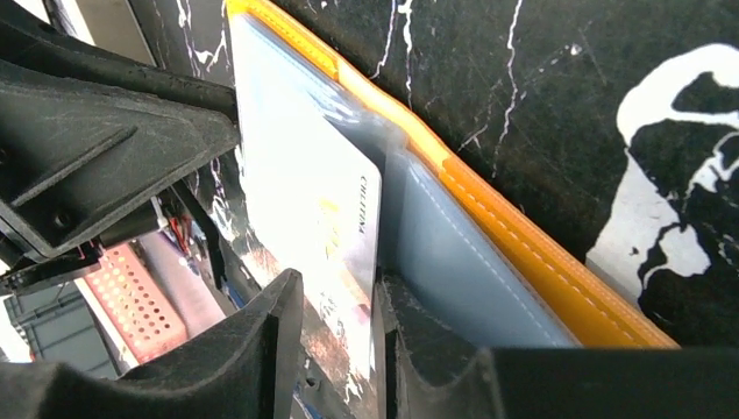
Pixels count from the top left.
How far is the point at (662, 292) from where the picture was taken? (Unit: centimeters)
Relative to the camera, the point at (662, 292) sits at a depth of 8.4 centimetres.
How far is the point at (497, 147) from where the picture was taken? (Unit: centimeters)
Relative to the camera, the point at (497, 147) sits at a depth of 10.2 centimetres.
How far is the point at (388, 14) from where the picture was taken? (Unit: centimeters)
Relative to the camera, the point at (388, 14) sits at a depth of 11.4 centimetres.
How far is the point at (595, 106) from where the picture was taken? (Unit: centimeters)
Relative to the camera, the point at (595, 106) sits at a depth of 8.2 centimetres.
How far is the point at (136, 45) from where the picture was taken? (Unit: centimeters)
Relative to the camera, the point at (136, 45) sits at a depth of 28.4 centimetres.
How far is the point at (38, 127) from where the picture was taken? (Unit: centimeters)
Relative to the camera, the point at (38, 127) sits at a depth of 16.9 centimetres.
